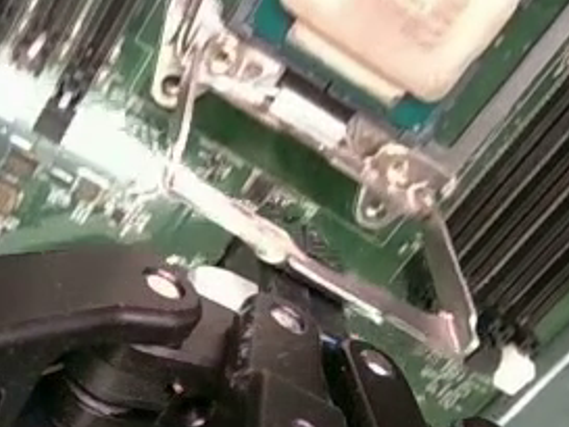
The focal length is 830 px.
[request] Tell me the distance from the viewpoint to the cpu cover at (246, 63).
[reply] 18.0 centimeters
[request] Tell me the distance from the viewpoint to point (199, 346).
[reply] 11.7 centimeters
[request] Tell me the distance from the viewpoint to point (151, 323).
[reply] 10.8 centimeters
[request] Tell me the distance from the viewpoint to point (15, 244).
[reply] 20.0 centimeters
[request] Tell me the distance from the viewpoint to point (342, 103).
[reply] 18.5 centimeters
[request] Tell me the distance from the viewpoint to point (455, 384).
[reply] 22.5 centimeters
